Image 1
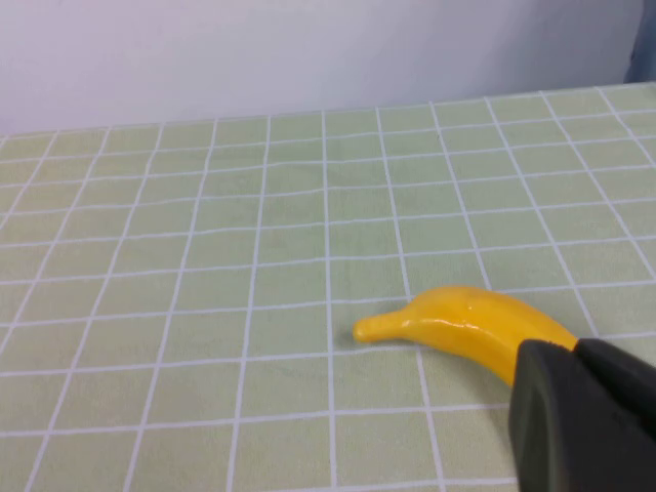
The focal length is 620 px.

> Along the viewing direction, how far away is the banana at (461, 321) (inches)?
12.5 in.
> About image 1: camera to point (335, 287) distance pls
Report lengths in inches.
15.4 in.
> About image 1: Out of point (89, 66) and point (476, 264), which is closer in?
Point (476, 264).
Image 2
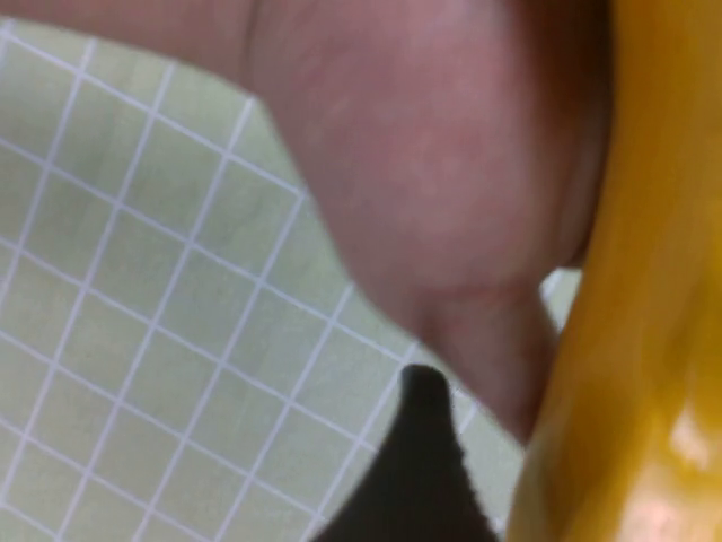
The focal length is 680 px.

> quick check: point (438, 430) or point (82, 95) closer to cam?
Point (438, 430).
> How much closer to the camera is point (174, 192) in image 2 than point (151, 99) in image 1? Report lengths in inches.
11.1 in.
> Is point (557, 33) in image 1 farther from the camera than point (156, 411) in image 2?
Yes.
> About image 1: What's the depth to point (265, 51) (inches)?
23.5 in.
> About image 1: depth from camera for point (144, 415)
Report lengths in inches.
13.0 in.
